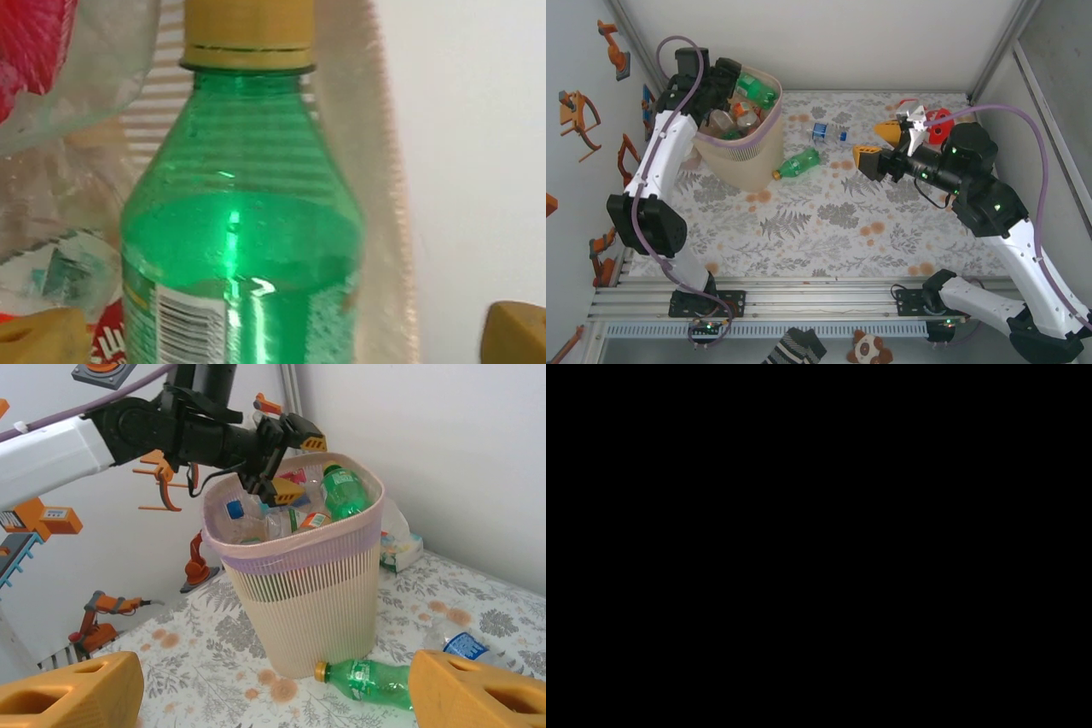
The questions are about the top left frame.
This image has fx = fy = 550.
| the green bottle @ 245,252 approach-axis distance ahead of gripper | 2.6 centimetres |
